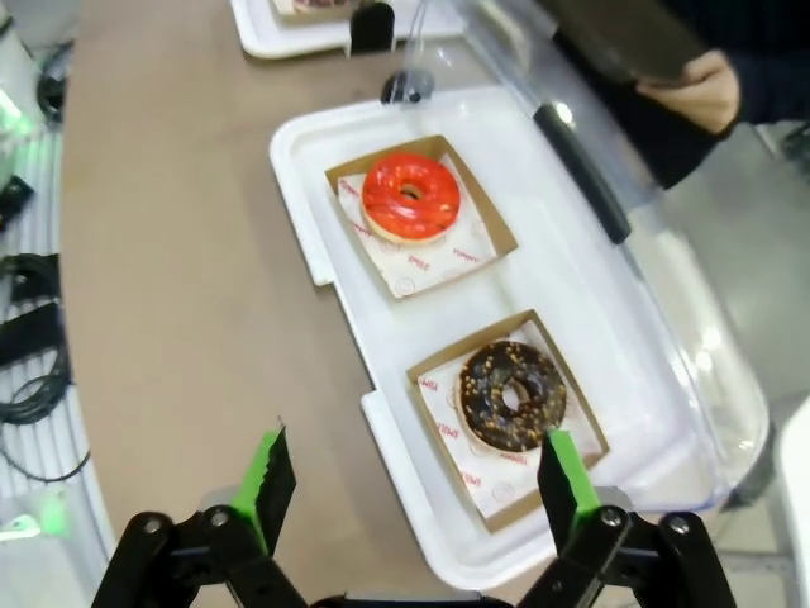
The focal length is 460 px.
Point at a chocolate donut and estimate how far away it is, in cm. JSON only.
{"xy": [515, 366], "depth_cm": 36.5}
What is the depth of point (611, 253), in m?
0.450
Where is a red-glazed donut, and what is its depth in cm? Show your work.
Position in the image: (411, 196)
Endpoints: (362, 198), (460, 198)
Apparent span = 460 - 362 = 98 px
Real span: about 8.9 cm
Depth = focal length * real span / apparent span = 460 * 8.9 / 98 = 41.8 cm
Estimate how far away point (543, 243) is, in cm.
44.3
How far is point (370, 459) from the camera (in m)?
0.357
